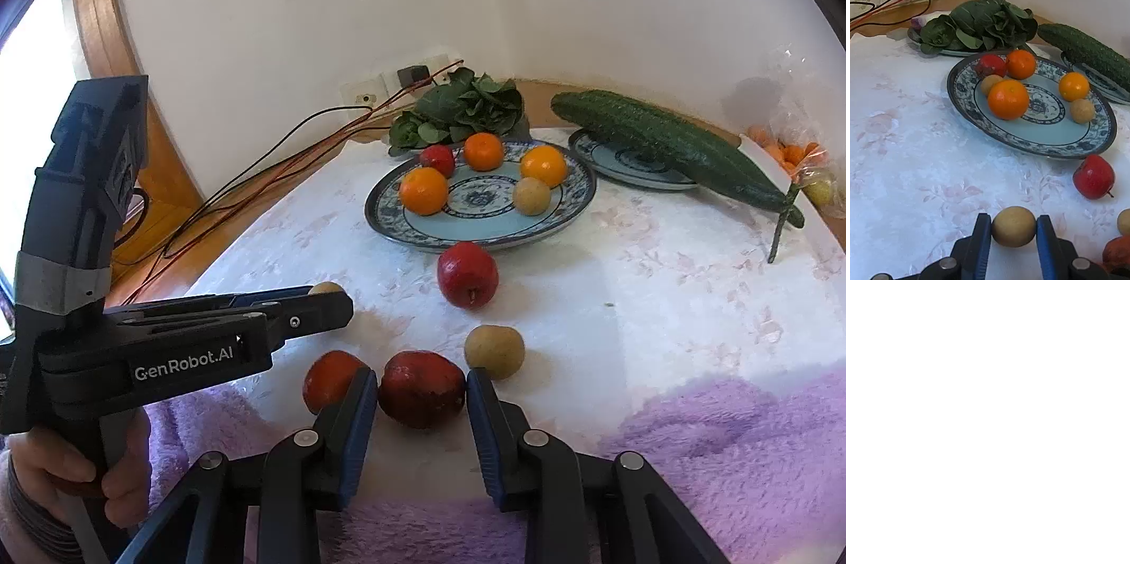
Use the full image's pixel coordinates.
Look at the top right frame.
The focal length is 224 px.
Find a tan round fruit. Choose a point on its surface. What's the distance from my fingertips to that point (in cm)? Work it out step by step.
Where the fingertips would meet: at (1010, 221), depth ~ 13.1 cm
Tan round fruit: at (1014, 226), depth ~ 11.1 cm
Ahead = object depth - fingertip depth = 11.1 - 13.1 = -2.0 cm
Right of the fingertips ~ 0.2 cm
Down from the fingertips ~ -0.2 cm
Distance = sqrt(ahead**2 + right**2 + down**2) = sqrt((-2.0)**2 + 0.2**2 + (-0.2)**2) = 2.0 cm
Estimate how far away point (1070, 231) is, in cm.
14.6
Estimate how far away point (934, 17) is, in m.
0.239
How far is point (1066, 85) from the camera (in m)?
0.224
